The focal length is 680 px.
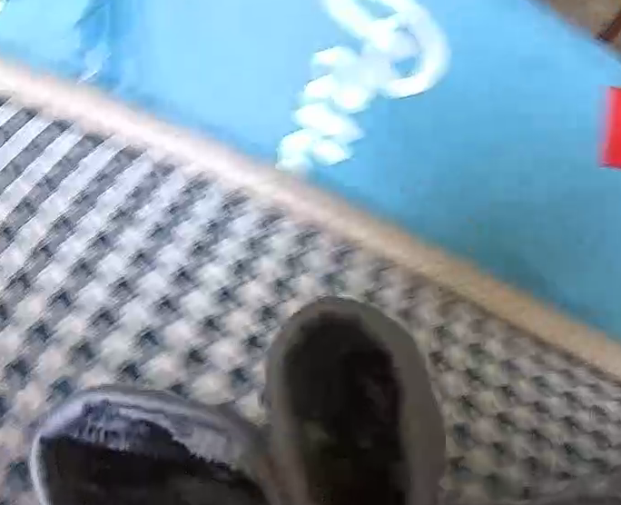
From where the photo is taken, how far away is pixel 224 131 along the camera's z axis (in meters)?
0.426

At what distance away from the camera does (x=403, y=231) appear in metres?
0.443

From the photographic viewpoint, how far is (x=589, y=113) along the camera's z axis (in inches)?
15.74

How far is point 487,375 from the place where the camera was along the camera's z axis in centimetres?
39.7

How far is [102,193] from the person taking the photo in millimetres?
381

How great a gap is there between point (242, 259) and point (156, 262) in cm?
5.0

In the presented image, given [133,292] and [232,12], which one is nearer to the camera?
[133,292]

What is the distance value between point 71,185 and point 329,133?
0.158 metres

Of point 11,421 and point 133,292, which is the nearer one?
point 11,421

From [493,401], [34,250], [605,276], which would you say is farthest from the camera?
[605,276]

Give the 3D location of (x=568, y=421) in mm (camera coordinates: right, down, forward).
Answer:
(163, 104, 396)

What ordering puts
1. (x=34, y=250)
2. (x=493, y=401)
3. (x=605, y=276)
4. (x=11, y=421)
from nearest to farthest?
(x=11, y=421), (x=34, y=250), (x=493, y=401), (x=605, y=276)

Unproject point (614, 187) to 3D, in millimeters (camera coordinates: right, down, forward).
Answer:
(195, -50, 413)

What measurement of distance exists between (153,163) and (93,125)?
0.154 feet

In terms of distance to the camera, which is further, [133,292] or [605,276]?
[605,276]

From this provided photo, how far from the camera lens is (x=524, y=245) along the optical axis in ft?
1.434

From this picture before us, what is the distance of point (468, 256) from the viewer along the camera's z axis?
1.462 feet

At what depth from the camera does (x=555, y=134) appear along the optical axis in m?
0.406

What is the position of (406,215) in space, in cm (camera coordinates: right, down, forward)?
(6.2, -2.5, 44.0)

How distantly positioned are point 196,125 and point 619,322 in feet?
1.053

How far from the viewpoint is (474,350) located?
40.7 centimetres

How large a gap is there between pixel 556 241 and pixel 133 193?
270mm

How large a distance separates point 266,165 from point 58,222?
13.8cm
